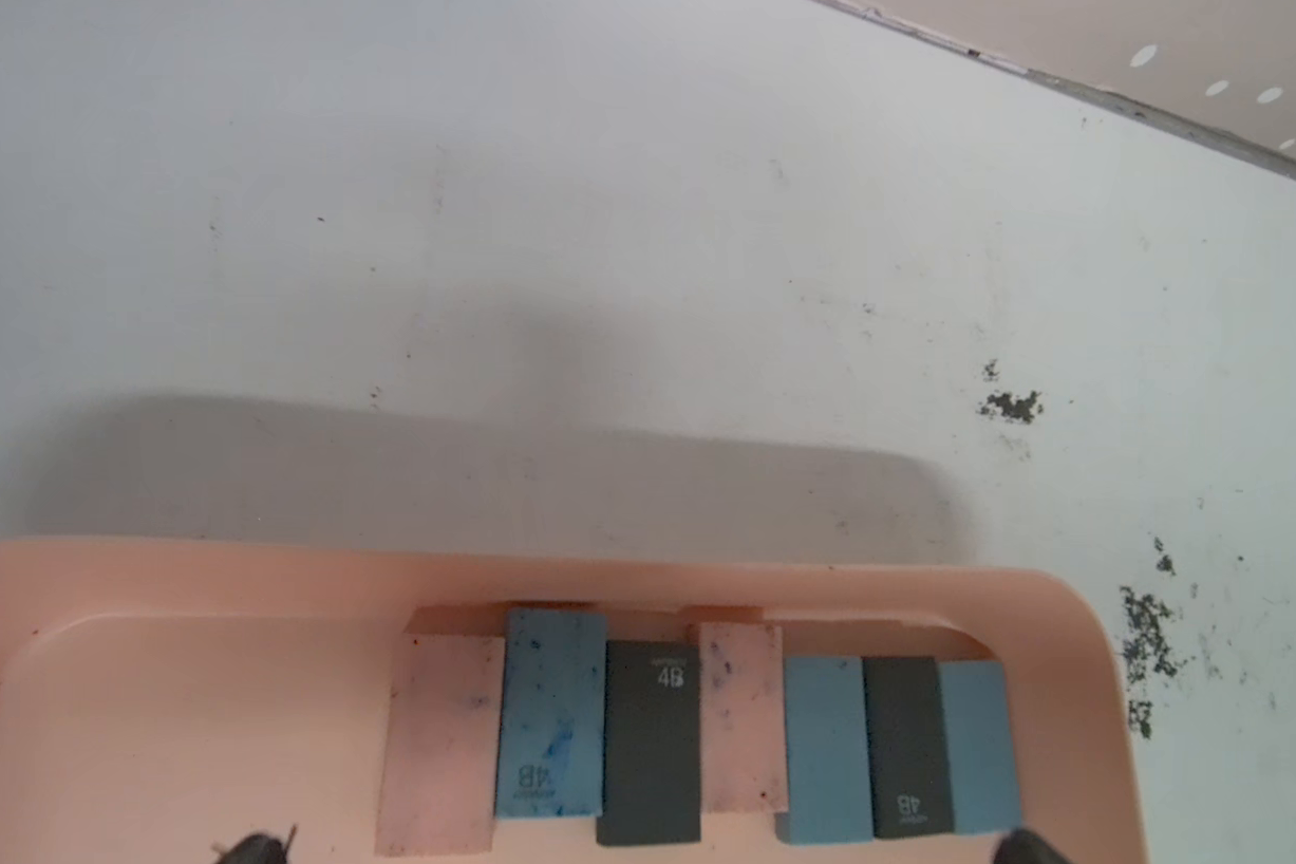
- Does the width of the pink eraser at pixel column 432, row 777 exceed 10 mm?
- yes
- I want to know how far the black eraser at pixel column 904, row 690 is from the camera. (in mm) Reply in plain English.
- That's 201 mm.
